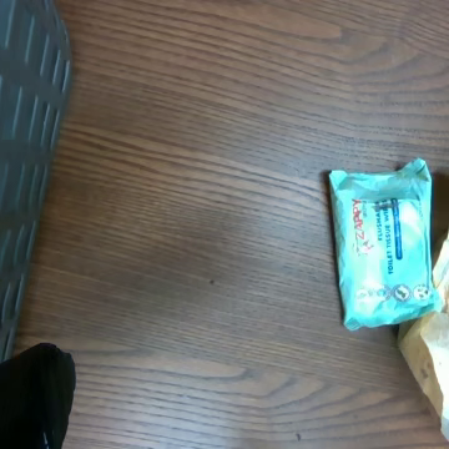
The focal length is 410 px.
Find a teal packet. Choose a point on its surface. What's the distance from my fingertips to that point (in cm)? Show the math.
Where the fingertips would meet: pixel (257, 369), depth ≈ 9.5 cm
Teal packet: pixel (379, 200), depth ≈ 30.6 cm
Forward = object depth - fingertip depth = 30.6 - 9.5 = 21.1 cm
Right of the fingertips ≈ 9.0 cm
Down from the fingertips ≈ -5.3 cm
Distance = sqrt(forward^2 + right^2 + down^2) = sqrt(21.1^2 + 9.0^2 + (-5.3)^2) = 23.5 cm
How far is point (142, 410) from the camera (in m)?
0.327
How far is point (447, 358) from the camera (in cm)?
29.8
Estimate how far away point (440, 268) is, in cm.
31.6
